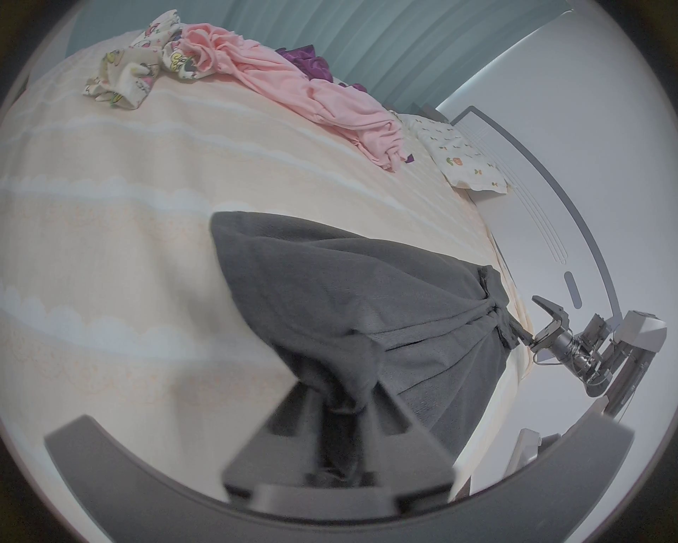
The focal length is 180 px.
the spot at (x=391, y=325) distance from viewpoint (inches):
5
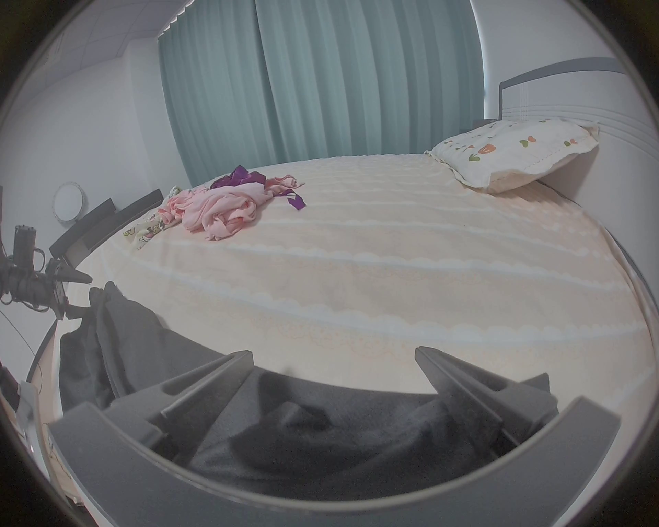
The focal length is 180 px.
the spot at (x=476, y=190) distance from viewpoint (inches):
12
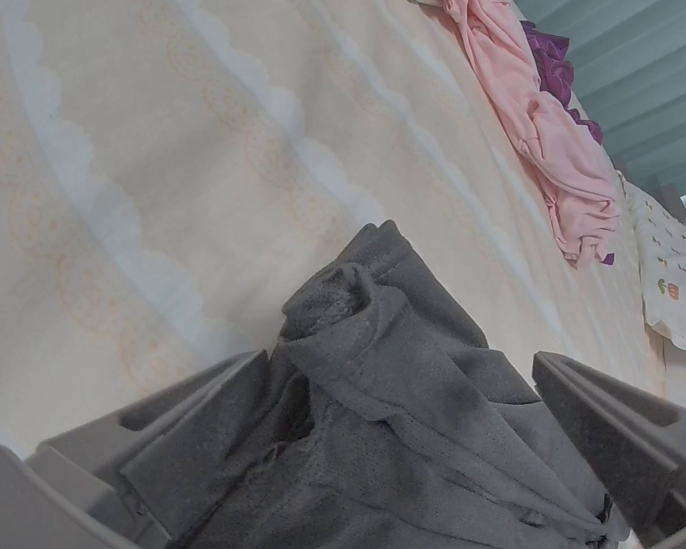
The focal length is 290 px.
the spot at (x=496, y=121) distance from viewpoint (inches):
9
